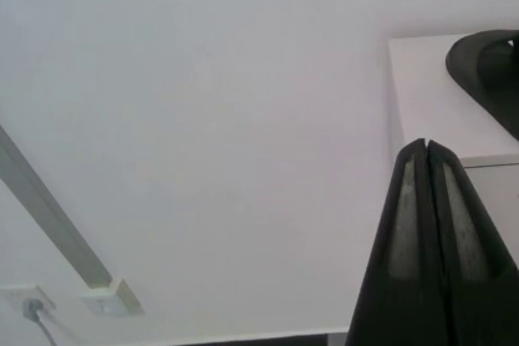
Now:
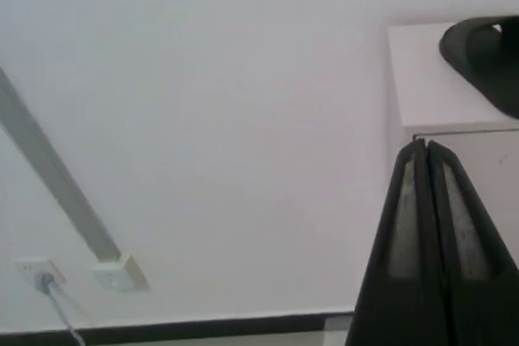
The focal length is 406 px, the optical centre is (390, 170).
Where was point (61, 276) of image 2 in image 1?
[50, 303]
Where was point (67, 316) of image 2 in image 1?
[57, 342]
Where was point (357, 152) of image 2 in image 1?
[359, 171]
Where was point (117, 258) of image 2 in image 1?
[108, 283]
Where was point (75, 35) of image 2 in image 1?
[52, 54]
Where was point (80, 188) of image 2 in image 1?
[65, 213]
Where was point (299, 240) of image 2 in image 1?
[298, 262]
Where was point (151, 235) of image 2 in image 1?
[142, 260]
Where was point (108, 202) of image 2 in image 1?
[96, 226]
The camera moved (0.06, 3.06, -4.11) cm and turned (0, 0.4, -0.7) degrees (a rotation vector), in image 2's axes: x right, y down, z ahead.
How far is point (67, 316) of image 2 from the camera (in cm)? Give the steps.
Same point in image 1: (57, 342)
Lens distortion: small
Without the rotation = (57, 342) rotated by (0, -0.4, 0.7) degrees = (50, 339)
Parallax in y = 339 − 316 = 23 px
Pixels from centre = 339 − 170 = 169 px
Depth = (focal length × move down − pixels from centre × move ahead) / parallax = (406 × 3.06 − 169 × (-4.11)) / 23 = (1242.36 − (-694.59)) / 23 = 1936.95 / 23 = 84.2 cm
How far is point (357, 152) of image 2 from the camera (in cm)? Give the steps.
Same point in image 1: (359, 171)
Lens distortion: small
Without the rotation = (359, 171) rotated by (0, -0.4, 0.7) degrees = (356, 171)
Parallax in y = 171 − 152 = 19 px
Pixels from centre = 171 − 170 = 1 px
Depth = (focal length × move down − pixels from centre × move ahead) / parallax = (406 × 3.06 − 1 × (-4.11)) / 19 = (1242.36 − (-4.11)) / 19 = 1246.47 / 19 = 65.6 cm
